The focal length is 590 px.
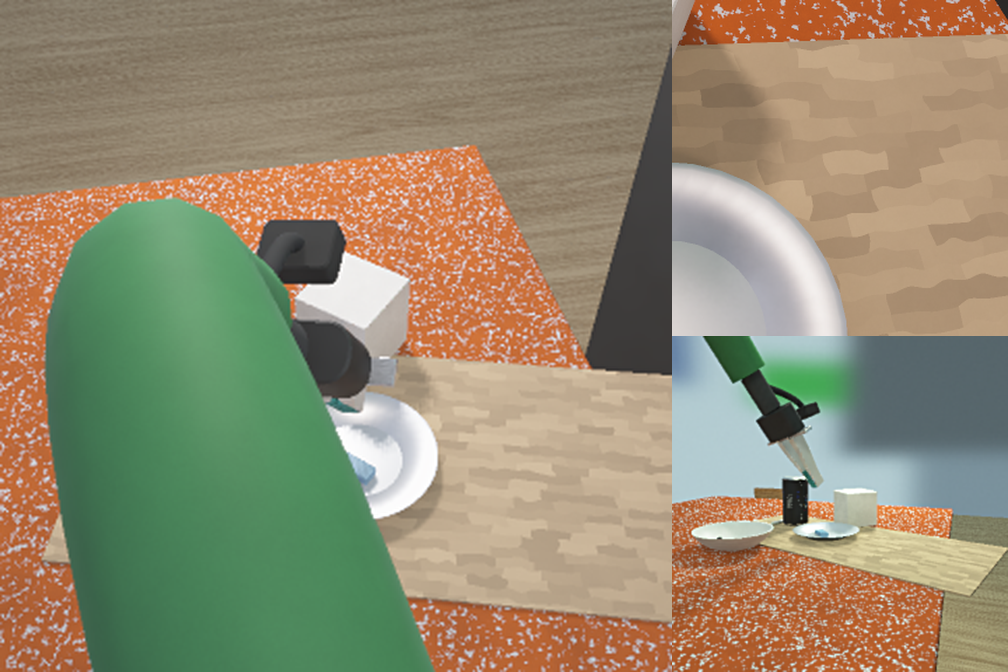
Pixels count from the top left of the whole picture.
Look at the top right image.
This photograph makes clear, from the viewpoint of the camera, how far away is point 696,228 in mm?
248

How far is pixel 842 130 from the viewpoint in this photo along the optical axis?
30.4 cm

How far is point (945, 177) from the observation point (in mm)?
318

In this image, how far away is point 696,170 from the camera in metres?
0.250

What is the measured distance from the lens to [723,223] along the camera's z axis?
251mm

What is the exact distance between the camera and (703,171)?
0.822 ft

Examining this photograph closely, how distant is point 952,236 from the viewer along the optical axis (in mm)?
307

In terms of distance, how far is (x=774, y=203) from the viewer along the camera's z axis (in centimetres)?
25.9
